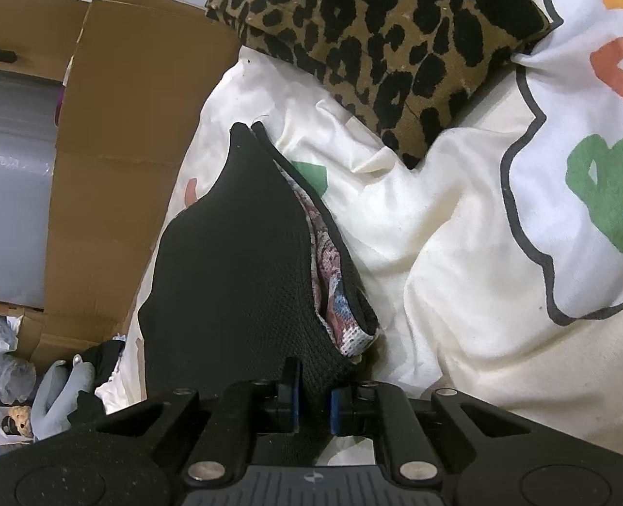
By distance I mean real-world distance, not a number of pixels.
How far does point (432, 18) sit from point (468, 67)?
1.25 inches

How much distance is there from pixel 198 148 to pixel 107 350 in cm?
63.6

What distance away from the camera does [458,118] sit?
0.13m

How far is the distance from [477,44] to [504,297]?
92 mm

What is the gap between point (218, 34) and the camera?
38.5cm

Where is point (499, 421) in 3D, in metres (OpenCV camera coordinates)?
(0.043, 0.038, 0.068)

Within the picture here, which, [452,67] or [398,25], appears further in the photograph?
[398,25]

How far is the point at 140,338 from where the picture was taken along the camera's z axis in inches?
21.18

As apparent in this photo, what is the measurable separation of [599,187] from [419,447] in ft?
0.30

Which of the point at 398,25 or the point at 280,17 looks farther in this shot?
the point at 280,17

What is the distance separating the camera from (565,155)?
0.10 meters

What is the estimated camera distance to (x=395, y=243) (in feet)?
0.49

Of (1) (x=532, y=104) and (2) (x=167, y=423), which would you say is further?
(1) (x=532, y=104)

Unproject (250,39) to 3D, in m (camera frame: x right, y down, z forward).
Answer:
(-0.039, -0.139, 0.202)

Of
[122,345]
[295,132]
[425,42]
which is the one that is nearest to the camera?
[425,42]

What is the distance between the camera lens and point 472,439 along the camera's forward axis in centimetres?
5.9

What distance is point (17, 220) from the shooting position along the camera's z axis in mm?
557

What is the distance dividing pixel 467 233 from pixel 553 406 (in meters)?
0.07

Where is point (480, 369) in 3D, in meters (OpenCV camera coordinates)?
(0.060, 0.040, 0.112)

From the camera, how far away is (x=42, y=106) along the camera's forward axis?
538 mm

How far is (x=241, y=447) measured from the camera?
0.06 metres

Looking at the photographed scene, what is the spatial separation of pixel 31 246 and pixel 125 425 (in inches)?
31.44

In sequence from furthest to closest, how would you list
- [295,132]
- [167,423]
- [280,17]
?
[295,132], [280,17], [167,423]
